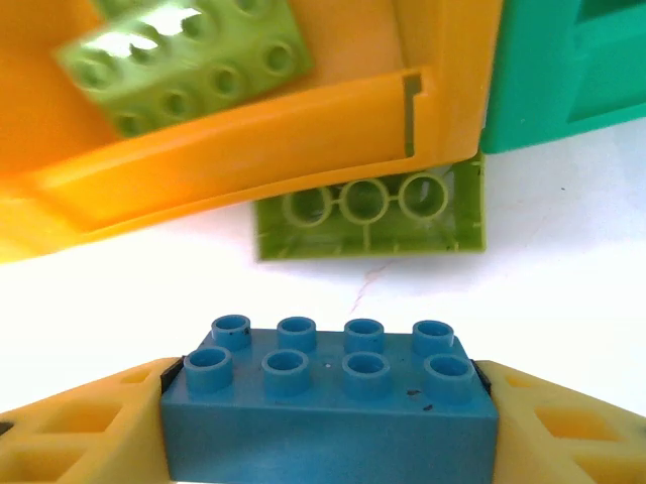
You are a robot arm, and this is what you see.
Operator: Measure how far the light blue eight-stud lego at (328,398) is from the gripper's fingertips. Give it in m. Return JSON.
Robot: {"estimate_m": 0.022}
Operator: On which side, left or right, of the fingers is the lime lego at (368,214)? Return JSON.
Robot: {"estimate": "right"}
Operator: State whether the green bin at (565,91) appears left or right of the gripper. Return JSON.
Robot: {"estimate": "right"}
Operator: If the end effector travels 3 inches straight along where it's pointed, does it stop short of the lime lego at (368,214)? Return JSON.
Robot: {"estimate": false}
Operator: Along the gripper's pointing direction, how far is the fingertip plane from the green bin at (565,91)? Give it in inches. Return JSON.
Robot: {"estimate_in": 0.5}
